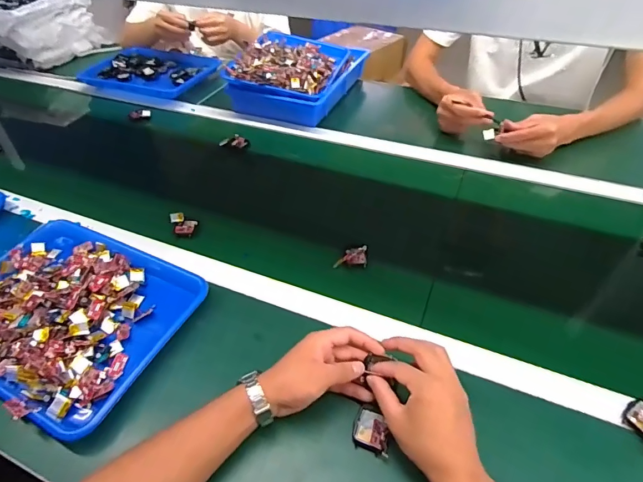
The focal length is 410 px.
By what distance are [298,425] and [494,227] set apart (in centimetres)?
97.8

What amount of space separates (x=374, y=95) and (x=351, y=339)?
0.798 m

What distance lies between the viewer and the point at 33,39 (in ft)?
3.449

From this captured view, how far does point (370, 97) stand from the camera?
109.3cm

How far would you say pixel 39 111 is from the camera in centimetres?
132.6

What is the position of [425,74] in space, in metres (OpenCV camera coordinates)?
(0.238, -0.385, 0.968)

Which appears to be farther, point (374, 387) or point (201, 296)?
point (201, 296)

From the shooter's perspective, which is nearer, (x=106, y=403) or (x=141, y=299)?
(x=106, y=403)

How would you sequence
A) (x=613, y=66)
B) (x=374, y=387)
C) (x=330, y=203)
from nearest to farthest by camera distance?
(x=374, y=387) < (x=330, y=203) < (x=613, y=66)

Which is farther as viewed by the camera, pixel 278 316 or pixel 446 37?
pixel 446 37

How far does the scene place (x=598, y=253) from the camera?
111.8cm

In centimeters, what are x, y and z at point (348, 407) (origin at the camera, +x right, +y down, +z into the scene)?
(2.9, 19.0, 46.7)

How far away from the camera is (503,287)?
125.3 cm

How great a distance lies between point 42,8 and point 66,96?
0.758 feet

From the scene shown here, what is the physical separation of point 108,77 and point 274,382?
981 millimetres

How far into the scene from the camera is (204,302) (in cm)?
54.9

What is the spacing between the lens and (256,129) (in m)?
0.935

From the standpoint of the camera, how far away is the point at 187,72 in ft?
3.446

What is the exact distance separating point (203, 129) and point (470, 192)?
30.24 inches

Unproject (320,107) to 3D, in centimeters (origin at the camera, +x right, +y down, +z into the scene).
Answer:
(-0.4, -28.5, 87.8)

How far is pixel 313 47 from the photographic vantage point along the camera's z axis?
3.458ft

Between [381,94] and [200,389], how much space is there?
2.779 feet

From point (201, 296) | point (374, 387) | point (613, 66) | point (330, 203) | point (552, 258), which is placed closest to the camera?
point (374, 387)
